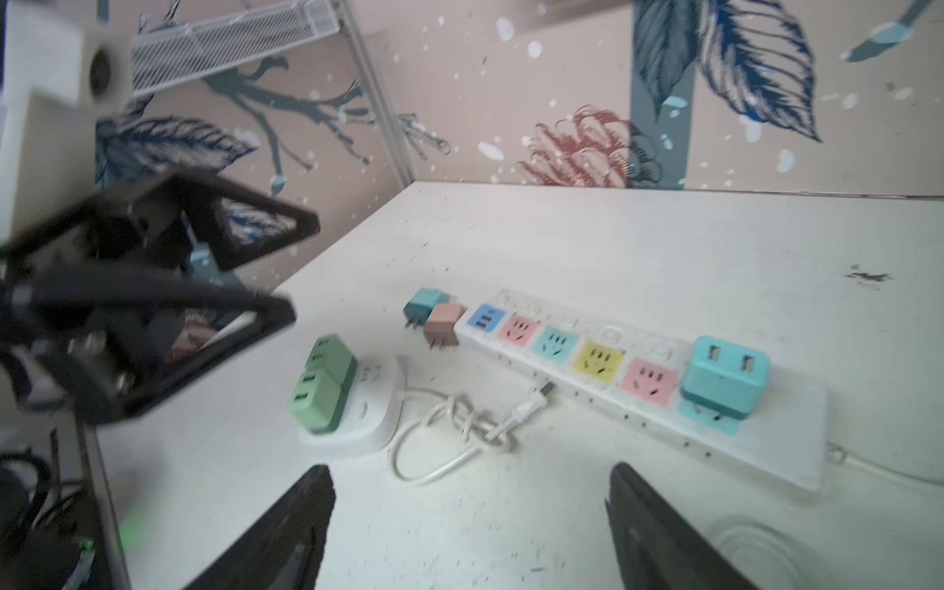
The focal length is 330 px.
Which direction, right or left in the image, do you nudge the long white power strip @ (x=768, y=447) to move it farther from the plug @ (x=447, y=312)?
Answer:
Right
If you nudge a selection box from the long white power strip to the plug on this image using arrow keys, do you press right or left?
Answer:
Left
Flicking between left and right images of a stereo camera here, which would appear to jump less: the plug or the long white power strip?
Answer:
The plug
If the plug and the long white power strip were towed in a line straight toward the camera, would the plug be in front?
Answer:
No
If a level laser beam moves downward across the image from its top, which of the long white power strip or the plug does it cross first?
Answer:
The plug
